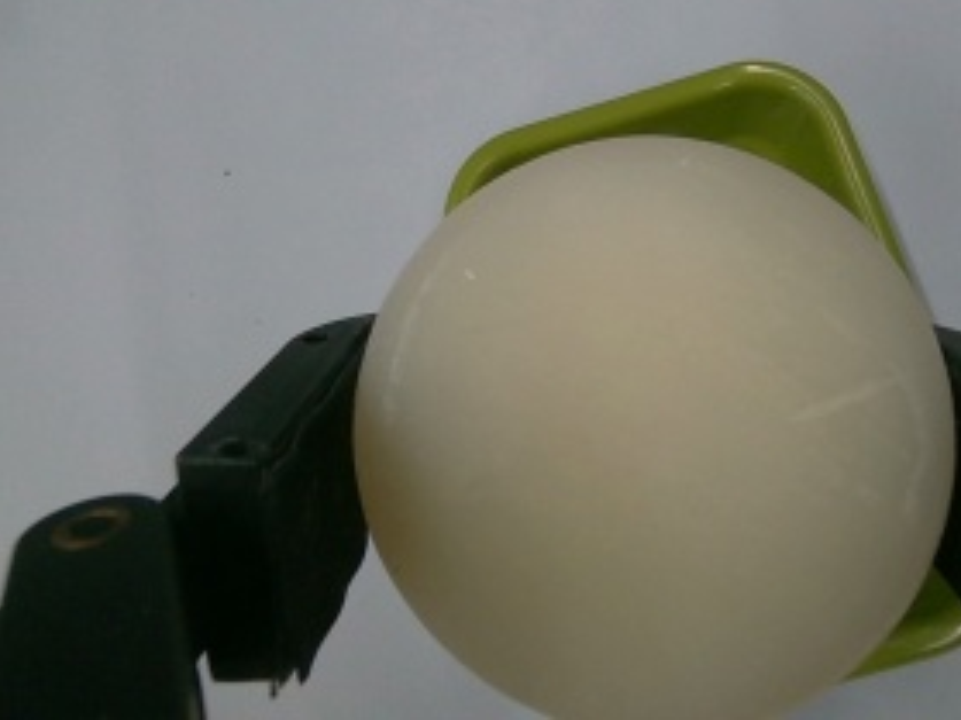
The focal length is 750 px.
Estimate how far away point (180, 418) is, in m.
0.20
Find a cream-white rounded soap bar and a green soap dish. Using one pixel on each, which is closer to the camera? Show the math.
Cream-white rounded soap bar: at (656, 418), depth ≈ 7.1 cm
Green soap dish: at (752, 108), depth ≈ 17.1 cm
Depths: 7.1 < 17.1
Closer to the camera: cream-white rounded soap bar
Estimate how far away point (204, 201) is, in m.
0.21
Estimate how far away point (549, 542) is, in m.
0.07
